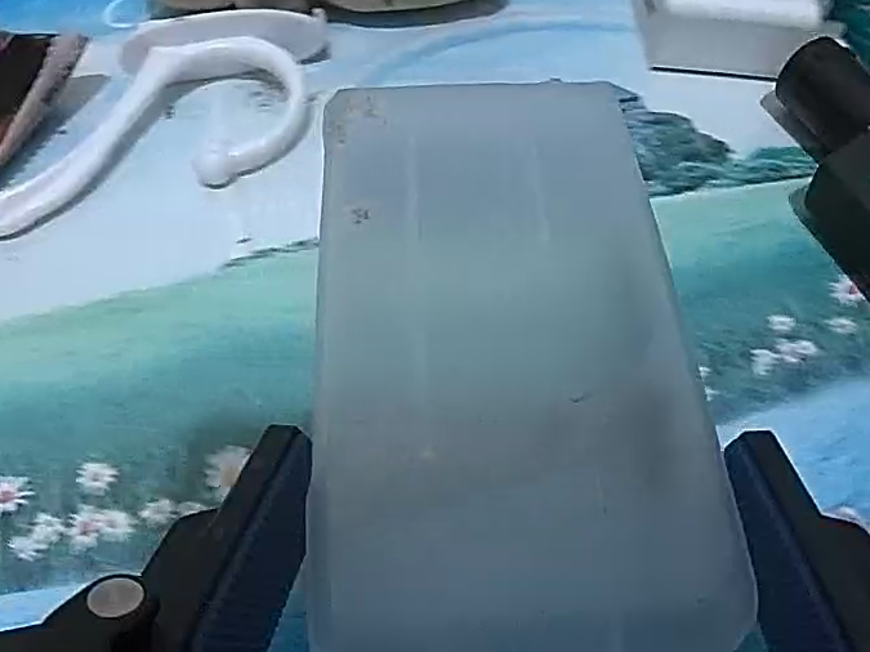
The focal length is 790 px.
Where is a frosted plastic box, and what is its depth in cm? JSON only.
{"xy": [511, 380], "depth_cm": 11.3}
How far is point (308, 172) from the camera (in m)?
0.180
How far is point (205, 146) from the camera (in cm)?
17.0
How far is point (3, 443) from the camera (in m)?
0.129
